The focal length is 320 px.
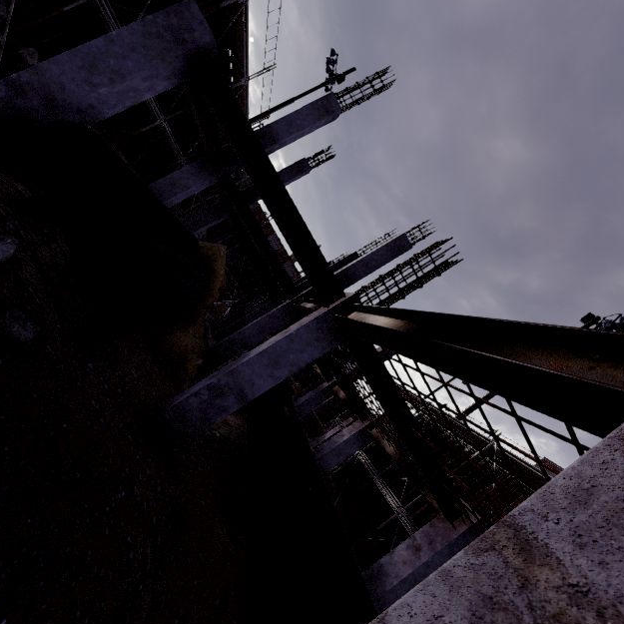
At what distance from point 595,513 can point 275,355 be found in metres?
4.57

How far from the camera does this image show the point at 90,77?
14.6 feet

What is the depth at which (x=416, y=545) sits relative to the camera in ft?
20.8

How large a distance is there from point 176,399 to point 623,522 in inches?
213

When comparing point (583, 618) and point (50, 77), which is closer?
point (583, 618)

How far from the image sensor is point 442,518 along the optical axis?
655 cm

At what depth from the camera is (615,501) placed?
2.67ft

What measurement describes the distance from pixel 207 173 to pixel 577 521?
10556mm

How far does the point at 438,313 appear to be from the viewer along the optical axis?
2933mm

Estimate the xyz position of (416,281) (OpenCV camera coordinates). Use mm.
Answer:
(2015, -587, 6150)

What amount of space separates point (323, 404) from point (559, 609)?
26.6 meters

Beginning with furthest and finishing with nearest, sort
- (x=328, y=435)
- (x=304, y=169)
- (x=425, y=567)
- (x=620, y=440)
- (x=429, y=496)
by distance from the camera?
1. (x=328, y=435)
2. (x=304, y=169)
3. (x=429, y=496)
4. (x=425, y=567)
5. (x=620, y=440)

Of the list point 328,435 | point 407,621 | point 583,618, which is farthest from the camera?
point 328,435

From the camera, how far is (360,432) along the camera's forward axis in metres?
11.0

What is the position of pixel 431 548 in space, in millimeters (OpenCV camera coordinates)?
(2285, 4518, 6123)

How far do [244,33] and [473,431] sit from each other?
16726mm

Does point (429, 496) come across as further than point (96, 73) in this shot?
Yes

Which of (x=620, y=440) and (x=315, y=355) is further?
(x=315, y=355)

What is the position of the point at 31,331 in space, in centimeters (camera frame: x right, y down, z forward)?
(-288, 21, 326)

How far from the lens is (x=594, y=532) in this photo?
0.78 metres

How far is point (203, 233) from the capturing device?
3351 centimetres

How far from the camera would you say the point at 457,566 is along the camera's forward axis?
87 centimetres

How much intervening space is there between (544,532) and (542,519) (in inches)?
1.4
